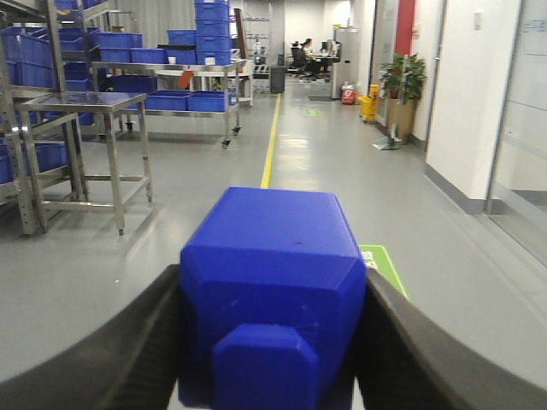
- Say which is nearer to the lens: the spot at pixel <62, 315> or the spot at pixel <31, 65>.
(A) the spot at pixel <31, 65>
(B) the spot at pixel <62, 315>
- (B)
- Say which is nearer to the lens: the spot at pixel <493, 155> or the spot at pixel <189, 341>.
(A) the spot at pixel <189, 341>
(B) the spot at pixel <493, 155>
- (A)
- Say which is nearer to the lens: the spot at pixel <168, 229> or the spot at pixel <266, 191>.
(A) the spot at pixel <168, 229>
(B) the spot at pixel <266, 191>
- (B)
